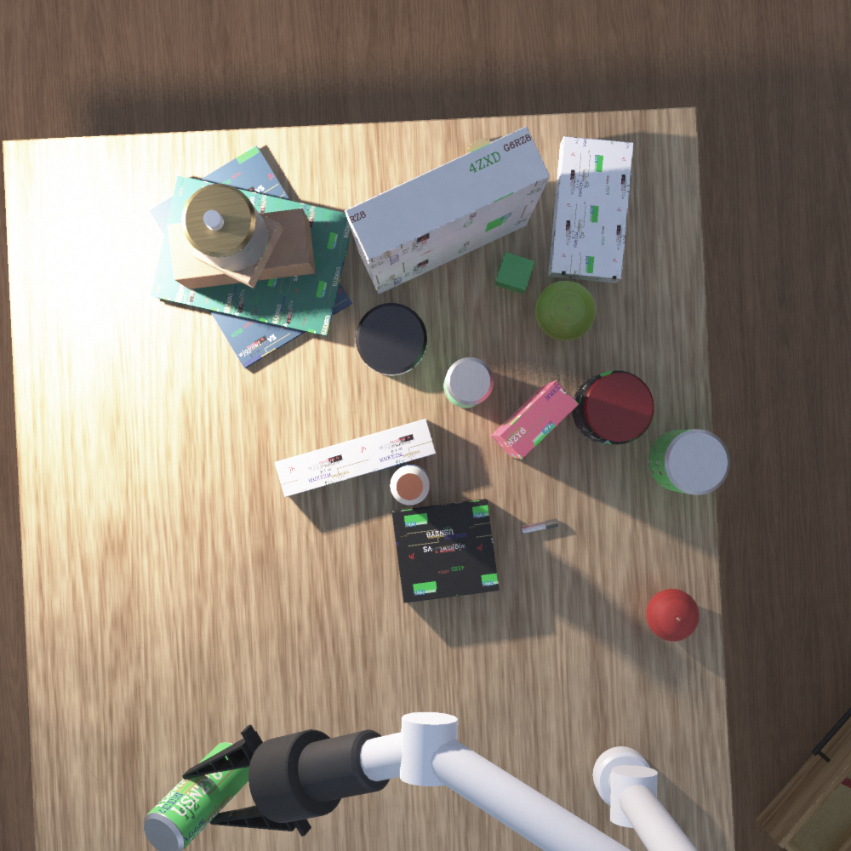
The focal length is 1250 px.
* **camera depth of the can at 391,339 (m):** 1.48
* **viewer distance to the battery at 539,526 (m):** 1.50
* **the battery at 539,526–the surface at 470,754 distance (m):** 0.42
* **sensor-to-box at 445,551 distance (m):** 1.48
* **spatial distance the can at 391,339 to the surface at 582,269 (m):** 0.24
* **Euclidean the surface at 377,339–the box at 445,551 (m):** 0.26
